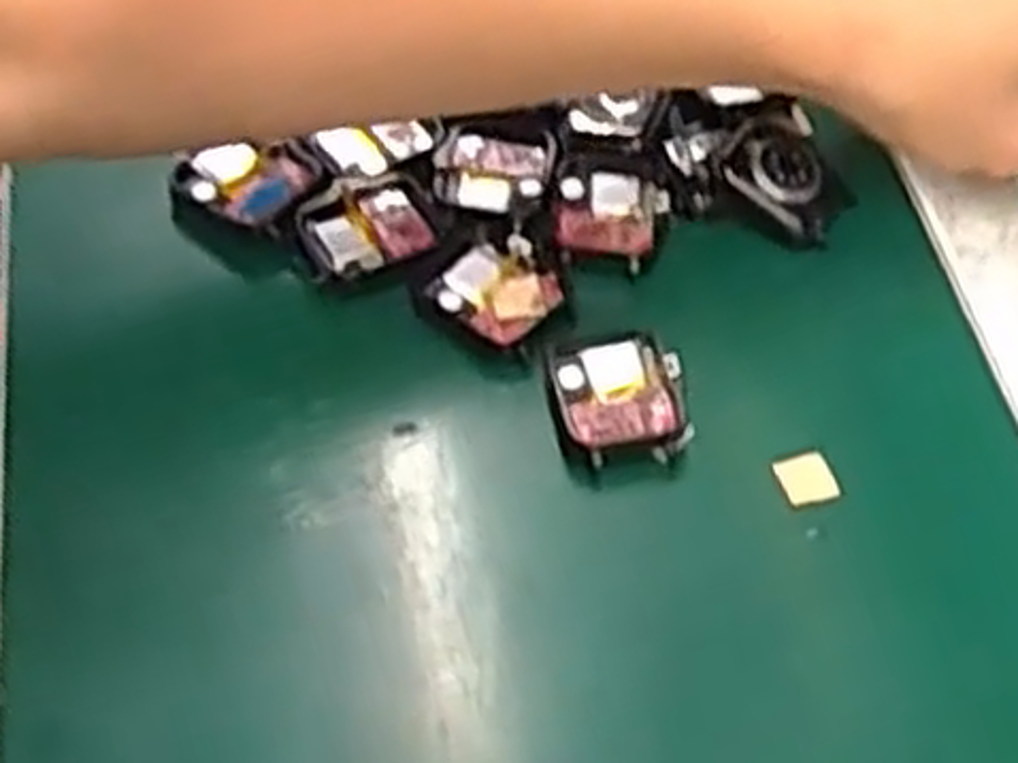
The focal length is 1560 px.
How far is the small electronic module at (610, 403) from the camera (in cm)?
46.7
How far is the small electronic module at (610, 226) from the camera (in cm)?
51.5
